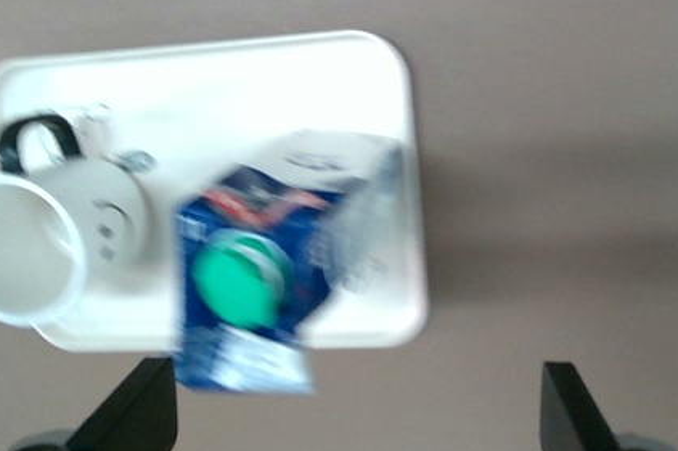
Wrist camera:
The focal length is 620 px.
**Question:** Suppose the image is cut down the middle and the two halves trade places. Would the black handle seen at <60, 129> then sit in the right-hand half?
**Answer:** yes

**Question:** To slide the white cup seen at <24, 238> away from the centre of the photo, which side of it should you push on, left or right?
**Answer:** right

